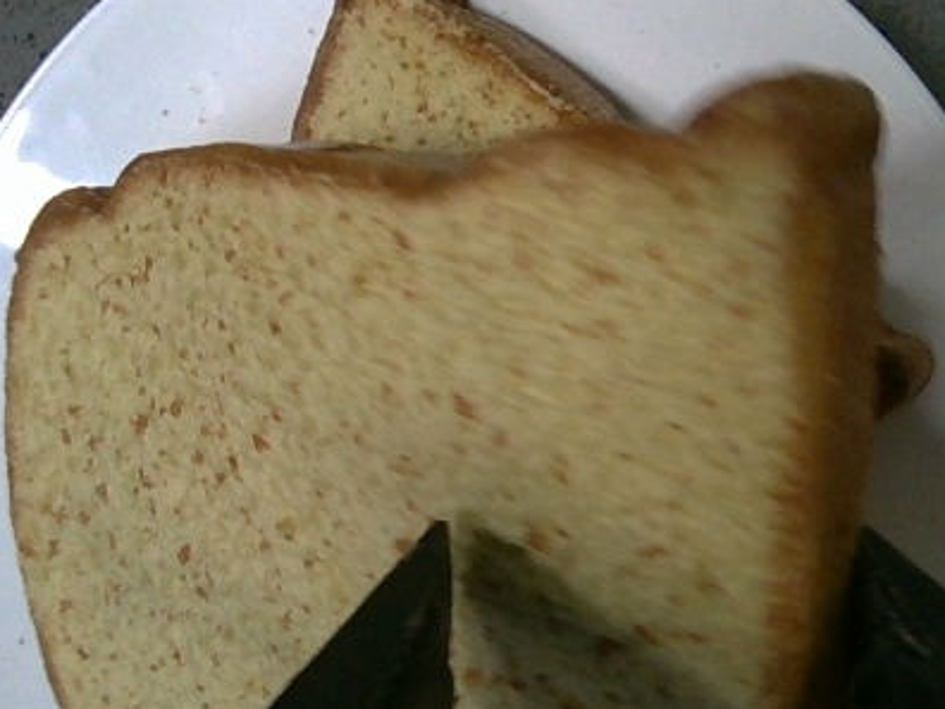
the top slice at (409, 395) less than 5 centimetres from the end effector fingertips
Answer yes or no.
yes

